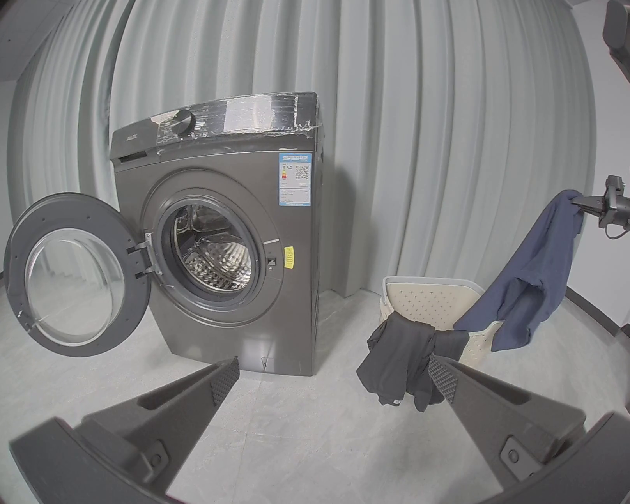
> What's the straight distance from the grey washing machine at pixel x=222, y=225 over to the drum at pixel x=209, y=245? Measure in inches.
Around 5 inches.
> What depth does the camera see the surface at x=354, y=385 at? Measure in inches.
Around 25 inches.
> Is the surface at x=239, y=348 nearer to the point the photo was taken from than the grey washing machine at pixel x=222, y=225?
Yes.
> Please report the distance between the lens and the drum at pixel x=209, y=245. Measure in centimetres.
Around 84 centimetres.
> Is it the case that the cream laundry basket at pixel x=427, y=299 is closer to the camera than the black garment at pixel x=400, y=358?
No.
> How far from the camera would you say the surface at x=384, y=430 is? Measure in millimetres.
Around 469 millimetres.
